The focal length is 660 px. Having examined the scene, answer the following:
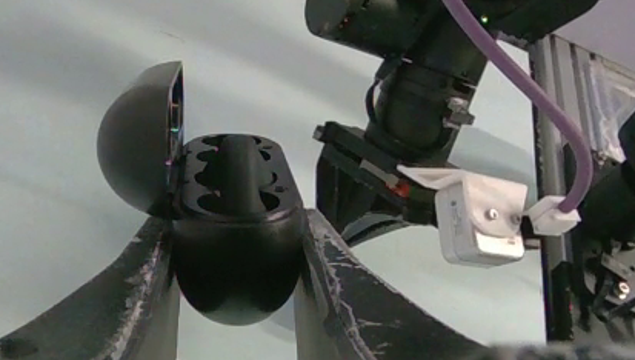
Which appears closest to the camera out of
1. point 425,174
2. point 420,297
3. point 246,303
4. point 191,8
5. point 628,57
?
point 246,303

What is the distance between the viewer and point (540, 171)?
71.0 cm

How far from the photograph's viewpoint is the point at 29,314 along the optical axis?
406 millimetres

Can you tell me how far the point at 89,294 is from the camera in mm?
94

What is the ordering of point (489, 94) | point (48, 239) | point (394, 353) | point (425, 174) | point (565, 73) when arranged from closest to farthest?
point (394, 353) → point (425, 174) → point (48, 239) → point (489, 94) → point (565, 73)

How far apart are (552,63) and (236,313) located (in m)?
0.798

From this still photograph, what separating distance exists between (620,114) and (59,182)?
0.655 m

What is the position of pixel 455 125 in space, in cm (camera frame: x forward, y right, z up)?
(42.1, 8.5, 3.5)

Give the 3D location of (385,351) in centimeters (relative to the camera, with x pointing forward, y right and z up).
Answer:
(7.6, 0.7, -1.9)

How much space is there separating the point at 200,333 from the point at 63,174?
155 millimetres

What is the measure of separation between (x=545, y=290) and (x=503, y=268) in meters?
0.044

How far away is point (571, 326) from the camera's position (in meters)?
0.578

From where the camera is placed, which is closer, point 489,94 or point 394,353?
point 394,353

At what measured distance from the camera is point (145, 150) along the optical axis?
0.427 ft

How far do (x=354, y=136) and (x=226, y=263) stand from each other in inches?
12.88

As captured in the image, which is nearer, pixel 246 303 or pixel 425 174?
pixel 246 303

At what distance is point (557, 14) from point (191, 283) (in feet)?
1.071

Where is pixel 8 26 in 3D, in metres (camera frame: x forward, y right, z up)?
(0.538, -0.266, 0.131)

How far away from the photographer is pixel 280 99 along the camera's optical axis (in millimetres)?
615

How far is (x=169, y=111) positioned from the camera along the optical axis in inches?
5.36

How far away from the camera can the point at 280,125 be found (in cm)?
59.5

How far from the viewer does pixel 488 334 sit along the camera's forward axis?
0.550 meters

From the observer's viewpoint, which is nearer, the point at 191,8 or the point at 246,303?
the point at 246,303
